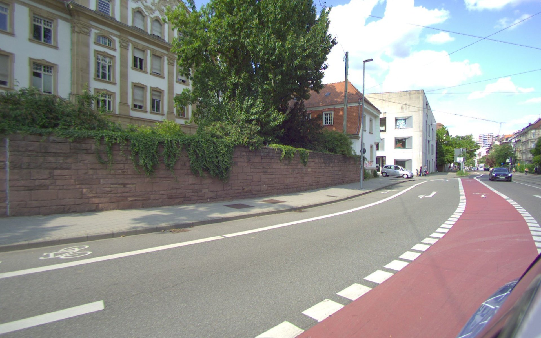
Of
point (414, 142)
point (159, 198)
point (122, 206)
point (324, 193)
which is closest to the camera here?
point (122, 206)

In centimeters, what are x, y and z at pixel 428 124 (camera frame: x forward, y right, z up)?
(5176, 2999, 742)

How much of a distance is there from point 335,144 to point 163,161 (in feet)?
51.3

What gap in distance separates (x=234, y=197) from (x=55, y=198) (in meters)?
6.29

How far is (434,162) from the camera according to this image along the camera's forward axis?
206 feet

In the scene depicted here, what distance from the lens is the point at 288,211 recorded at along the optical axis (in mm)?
10429

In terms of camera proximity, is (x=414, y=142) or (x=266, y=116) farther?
(x=414, y=142)

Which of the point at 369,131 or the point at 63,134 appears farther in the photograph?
the point at 369,131

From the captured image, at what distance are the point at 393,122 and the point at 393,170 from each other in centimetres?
1411

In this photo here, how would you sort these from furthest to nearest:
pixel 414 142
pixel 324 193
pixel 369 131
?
pixel 414 142 > pixel 369 131 > pixel 324 193

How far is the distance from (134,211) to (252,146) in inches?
224

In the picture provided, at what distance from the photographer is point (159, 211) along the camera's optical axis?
9.02 m

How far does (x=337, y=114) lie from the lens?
30.1m

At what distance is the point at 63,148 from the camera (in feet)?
27.7

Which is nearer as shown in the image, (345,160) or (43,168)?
(43,168)

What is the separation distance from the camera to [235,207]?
10257 millimetres

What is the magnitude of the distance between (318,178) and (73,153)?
1378cm

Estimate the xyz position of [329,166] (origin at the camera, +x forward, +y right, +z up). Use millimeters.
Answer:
(20139, 4517, -18)

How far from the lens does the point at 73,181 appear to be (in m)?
8.61

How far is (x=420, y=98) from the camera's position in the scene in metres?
45.5

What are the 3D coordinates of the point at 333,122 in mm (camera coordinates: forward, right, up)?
(30137, 7196, 4541)

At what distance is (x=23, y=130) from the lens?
795 centimetres

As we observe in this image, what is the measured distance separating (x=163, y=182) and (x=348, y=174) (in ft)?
56.9
